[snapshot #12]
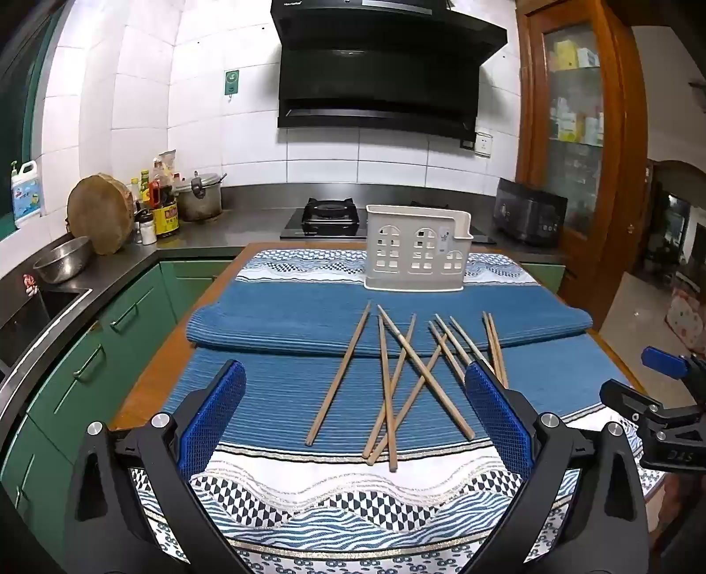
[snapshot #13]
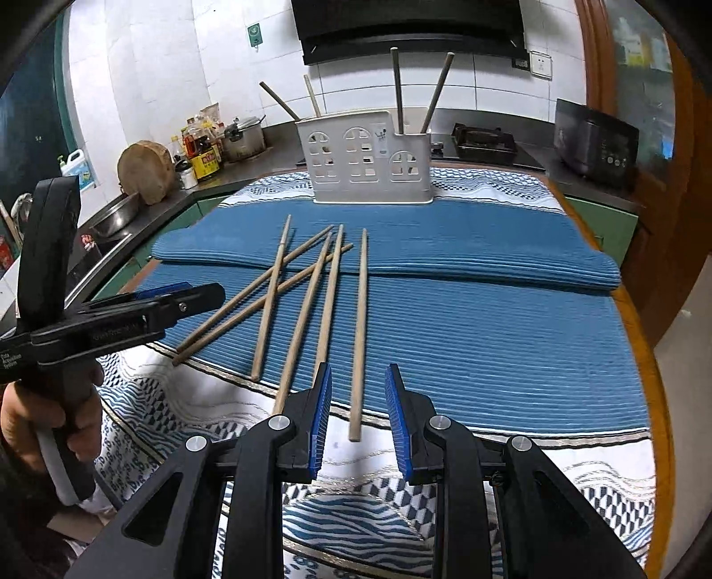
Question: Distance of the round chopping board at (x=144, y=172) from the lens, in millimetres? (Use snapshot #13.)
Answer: around 785 millimeters

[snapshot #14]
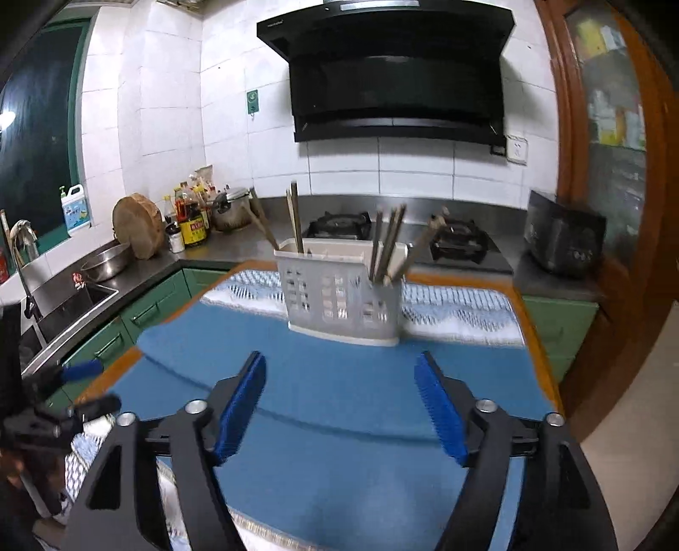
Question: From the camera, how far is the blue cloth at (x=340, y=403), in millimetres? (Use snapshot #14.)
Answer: around 307 millimeters

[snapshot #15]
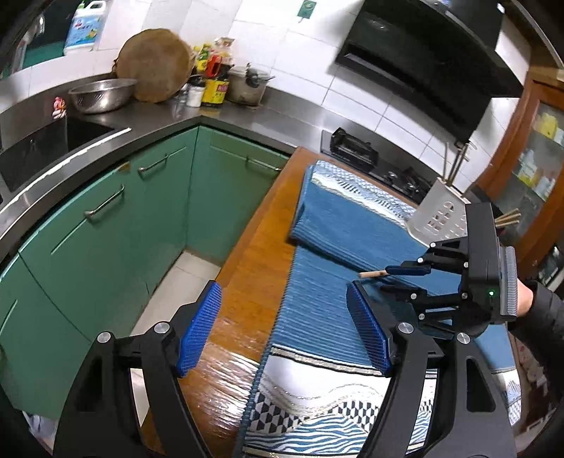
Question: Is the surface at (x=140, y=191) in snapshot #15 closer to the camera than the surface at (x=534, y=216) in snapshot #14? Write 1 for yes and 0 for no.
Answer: 1

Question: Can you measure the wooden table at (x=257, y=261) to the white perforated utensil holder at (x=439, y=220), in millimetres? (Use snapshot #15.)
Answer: around 401 millimeters

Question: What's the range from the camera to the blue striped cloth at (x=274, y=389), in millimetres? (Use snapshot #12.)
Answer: around 289 millimeters

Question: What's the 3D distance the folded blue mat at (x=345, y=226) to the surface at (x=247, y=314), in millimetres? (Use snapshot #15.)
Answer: around 232 millimeters

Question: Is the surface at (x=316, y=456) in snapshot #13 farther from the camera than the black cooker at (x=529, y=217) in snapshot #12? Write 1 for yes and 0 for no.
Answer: 0

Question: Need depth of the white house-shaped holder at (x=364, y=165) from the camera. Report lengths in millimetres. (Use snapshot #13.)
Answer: around 356 millimeters

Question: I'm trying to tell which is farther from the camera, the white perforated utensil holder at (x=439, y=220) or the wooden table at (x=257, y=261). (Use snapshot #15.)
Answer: the white perforated utensil holder

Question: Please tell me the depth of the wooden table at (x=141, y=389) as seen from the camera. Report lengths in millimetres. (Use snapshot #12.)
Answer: around 254 millimeters

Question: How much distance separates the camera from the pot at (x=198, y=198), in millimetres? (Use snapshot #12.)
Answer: around 939 millimeters

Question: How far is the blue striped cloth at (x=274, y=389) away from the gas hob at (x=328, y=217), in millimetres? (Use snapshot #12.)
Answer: around 784 millimeters

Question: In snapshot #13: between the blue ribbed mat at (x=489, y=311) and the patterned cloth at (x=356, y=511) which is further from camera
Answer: the blue ribbed mat

